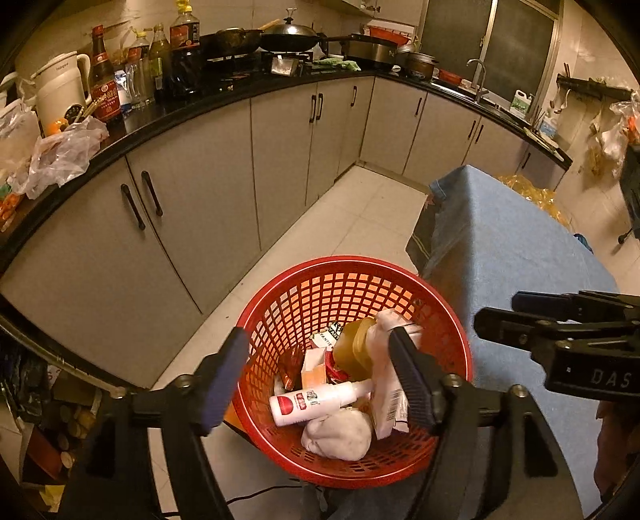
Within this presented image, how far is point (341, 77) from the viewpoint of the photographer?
0.898m

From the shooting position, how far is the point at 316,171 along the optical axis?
1230mm

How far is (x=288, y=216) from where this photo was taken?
3.906 feet

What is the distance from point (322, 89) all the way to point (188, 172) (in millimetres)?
697

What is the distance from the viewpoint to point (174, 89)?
1.355 ft

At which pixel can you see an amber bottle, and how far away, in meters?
(356, 347), 0.244 meters

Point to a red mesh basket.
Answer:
(448,332)

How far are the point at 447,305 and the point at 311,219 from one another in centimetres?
118.2

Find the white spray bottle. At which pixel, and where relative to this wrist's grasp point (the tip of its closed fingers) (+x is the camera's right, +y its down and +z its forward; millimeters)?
[320, 402], offset (2, 83, 59)

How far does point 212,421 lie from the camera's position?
0.208 ft

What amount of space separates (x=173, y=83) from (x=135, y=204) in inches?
12.56

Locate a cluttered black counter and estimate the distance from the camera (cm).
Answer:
[160, 100], 44.9 cm

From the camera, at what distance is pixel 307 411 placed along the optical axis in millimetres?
183

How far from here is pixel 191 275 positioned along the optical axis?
0.724 meters

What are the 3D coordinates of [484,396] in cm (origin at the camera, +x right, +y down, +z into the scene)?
(5.8, 4.6, 6.3)

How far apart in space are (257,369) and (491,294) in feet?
0.889

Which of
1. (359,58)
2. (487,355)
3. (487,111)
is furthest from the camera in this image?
(359,58)

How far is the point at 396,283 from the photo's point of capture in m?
0.243

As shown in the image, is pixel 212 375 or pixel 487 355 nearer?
pixel 212 375

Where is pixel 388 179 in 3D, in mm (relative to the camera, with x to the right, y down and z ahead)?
(520, -643, 1703)

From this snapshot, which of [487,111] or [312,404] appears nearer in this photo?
[312,404]
